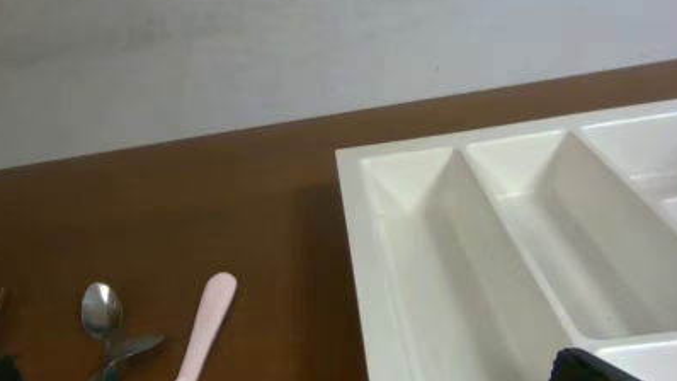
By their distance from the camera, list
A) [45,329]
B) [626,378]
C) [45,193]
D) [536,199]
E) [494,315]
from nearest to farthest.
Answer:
[626,378] → [494,315] → [45,329] → [536,199] → [45,193]

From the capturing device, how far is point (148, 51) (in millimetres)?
568

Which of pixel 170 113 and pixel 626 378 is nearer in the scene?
pixel 626 378

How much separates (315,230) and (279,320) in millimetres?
98

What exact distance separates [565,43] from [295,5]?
293 millimetres

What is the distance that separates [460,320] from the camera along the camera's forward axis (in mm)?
345

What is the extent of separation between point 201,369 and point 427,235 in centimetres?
19.0

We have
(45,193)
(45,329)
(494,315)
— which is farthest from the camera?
(45,193)

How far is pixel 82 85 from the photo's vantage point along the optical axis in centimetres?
57.6

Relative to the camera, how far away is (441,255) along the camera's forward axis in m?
0.397

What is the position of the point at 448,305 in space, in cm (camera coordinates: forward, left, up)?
(35.5, -6.8, -7.2)

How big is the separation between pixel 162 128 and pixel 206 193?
14.7 cm

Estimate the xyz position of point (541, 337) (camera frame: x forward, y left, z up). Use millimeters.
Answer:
(299, -106, -77)

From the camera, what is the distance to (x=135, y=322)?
366 millimetres

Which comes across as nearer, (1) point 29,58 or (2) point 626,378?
(2) point 626,378

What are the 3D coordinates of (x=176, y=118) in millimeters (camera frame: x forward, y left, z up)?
(603, 182, 81)

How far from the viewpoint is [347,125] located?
592 mm

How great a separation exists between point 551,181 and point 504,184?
3.4 cm

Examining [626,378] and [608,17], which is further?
[608,17]

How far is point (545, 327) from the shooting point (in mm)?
297

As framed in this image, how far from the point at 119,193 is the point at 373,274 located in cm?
31.4

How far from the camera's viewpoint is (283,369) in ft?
1.051

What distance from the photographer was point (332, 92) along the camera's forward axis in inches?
24.02
